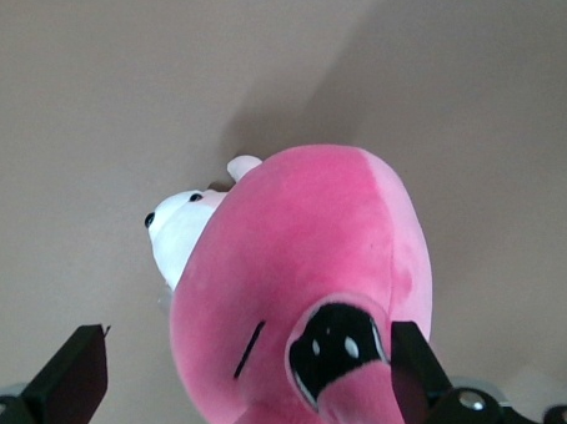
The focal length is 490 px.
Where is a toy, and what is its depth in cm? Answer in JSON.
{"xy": [306, 261], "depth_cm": 21.7}
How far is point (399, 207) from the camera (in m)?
0.24
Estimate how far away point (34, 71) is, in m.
0.51
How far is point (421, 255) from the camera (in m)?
0.24
